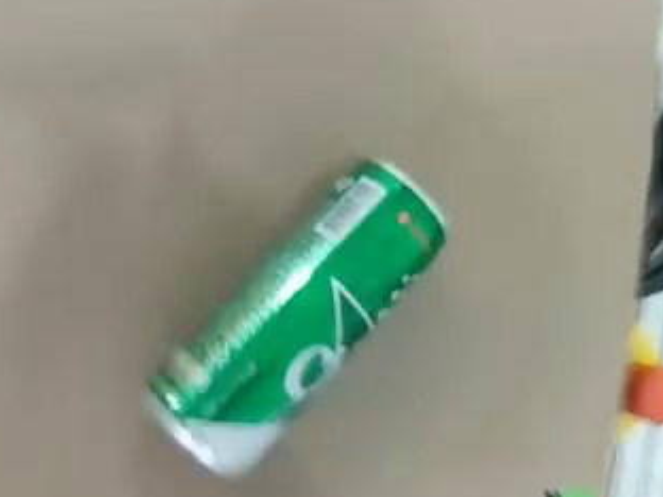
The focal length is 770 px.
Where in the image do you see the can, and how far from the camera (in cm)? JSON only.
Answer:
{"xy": [300, 313], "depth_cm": 28.6}

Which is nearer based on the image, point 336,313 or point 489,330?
point 336,313

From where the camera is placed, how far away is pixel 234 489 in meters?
0.326

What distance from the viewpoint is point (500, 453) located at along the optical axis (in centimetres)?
36.4

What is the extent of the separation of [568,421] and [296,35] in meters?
0.233

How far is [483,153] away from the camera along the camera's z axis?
0.363 meters

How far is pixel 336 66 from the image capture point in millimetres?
343

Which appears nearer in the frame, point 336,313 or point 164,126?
point 336,313

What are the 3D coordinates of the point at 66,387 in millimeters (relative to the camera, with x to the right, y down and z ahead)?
(-111, 58, 307)

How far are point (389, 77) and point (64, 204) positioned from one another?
15.6 cm

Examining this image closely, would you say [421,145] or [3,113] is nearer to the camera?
[3,113]

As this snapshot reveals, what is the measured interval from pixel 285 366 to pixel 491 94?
6.81 inches

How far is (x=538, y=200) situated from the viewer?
1.220ft

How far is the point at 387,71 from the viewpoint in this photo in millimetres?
350

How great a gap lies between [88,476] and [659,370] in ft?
1.051

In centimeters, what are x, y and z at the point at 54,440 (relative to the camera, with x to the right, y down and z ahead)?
(-11.7, 8.1, 30.4)

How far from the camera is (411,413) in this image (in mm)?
351

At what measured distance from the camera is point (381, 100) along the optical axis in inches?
13.73
